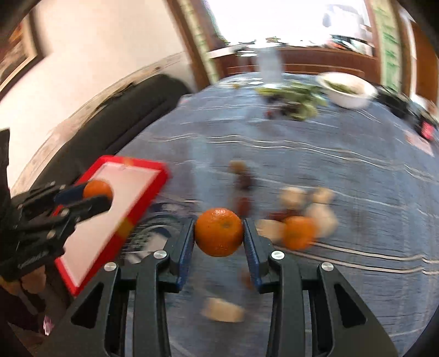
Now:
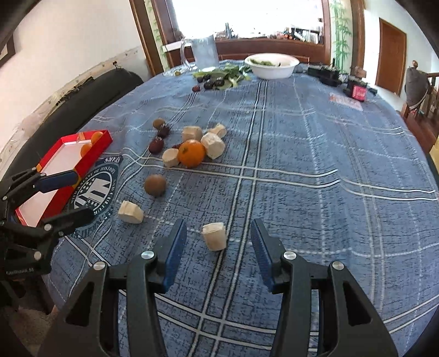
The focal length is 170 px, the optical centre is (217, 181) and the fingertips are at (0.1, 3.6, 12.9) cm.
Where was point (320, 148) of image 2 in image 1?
[411, 222]
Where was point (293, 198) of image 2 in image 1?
[387, 288]
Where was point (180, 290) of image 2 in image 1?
out of view
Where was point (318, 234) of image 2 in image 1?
[394, 320]
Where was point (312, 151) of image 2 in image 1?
[403, 225]
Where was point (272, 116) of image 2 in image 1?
[368, 172]
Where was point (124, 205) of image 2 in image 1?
[223, 309]
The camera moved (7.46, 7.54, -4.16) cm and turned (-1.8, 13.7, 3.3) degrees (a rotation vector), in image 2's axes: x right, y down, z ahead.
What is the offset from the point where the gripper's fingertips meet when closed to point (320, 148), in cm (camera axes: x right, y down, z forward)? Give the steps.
In image 1: (411, 222)
Lens distortion: too large to triangulate
Depth by eye: about 19.2 cm
Right of the camera: about 13.7 cm
Down from the camera: about -4.4 cm
Offset = (right, down, depth) - fingertips = (13.7, -4.4, 19.2) - (0.1, 3.6, 12.9) = (13.6, -8.0, 6.3) cm
Between the fingers? no
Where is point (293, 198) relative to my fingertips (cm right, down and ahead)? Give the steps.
In image 1: (387, 288)
Lens distortion: too large to triangulate
Depth by eye: about 15.4 cm
Right of the camera: about 7.5 cm
Down from the camera: about 1.7 cm
Offset = (right, down, depth) - fingertips = (7.5, 1.7, 15.4) - (0.1, 3.6, 12.9) = (7.4, -1.9, 2.5) cm
Between the fingers? no
